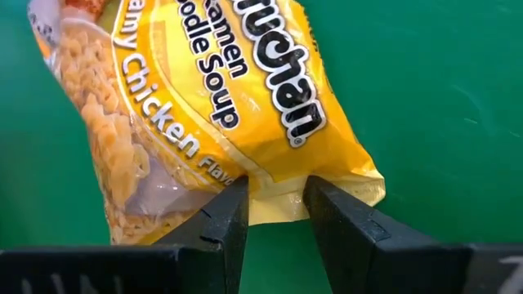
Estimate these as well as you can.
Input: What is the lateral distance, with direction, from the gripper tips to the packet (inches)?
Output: 1.4 to the left
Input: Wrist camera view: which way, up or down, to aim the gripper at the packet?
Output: up
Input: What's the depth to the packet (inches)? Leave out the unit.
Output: 3.8
